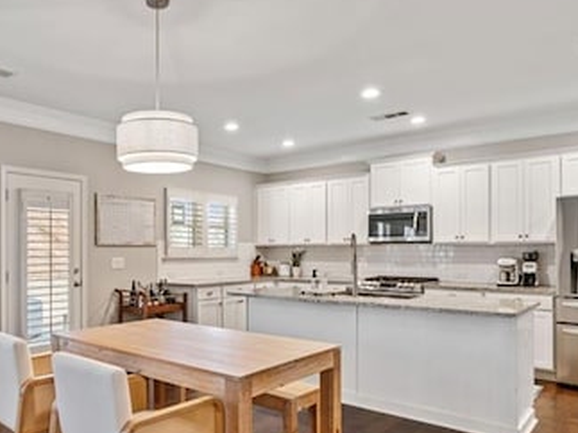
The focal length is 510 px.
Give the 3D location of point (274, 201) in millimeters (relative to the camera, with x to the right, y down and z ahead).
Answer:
(-254, -212, 7490)

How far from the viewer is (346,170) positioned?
7.08 m

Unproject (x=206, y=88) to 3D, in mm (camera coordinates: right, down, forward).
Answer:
(-730, -1094, 4366)

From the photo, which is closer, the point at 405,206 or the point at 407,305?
the point at 407,305

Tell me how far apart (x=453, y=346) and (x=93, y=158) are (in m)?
3.83

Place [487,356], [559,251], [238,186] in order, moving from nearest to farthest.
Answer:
[487,356] → [559,251] → [238,186]

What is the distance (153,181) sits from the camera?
5.89 m

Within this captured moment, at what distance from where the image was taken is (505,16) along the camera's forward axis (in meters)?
3.32

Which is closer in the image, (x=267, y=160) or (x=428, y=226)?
(x=428, y=226)

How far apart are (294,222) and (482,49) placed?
12.8ft

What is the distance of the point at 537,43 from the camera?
3768mm

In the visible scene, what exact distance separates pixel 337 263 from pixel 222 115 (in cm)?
290

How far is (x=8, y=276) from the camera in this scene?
428 centimetres

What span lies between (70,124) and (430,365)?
12.9 feet

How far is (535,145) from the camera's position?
229 inches

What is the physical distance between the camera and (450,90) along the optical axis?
4737 millimetres

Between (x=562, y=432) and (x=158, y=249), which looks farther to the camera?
(x=158, y=249)

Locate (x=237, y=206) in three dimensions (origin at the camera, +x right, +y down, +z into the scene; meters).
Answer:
(-0.78, -0.13, 7.28)

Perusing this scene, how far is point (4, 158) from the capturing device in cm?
434

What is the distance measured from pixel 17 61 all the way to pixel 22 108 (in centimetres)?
107

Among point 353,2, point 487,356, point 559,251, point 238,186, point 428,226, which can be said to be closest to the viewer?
point 353,2

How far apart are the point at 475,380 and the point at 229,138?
3.90 meters

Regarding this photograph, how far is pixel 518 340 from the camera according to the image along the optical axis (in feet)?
11.7
